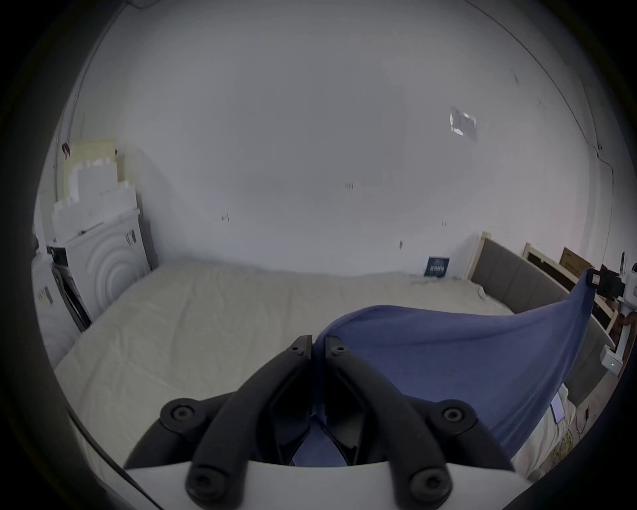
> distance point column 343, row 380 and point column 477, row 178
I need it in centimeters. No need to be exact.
Point column 343, row 380 and point column 477, row 178 are 134 centimeters apart.
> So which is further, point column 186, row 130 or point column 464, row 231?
Of point column 186, row 130 and point column 464, row 231, the more remote from the camera is point column 464, row 231.
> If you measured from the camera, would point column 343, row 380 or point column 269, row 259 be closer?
Between point column 343, row 380 and point column 269, row 259, the lens is nearest to point column 343, row 380.
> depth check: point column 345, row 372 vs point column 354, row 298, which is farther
Of point column 345, row 372 and point column 354, row 298, the camera is farther from point column 354, row 298.
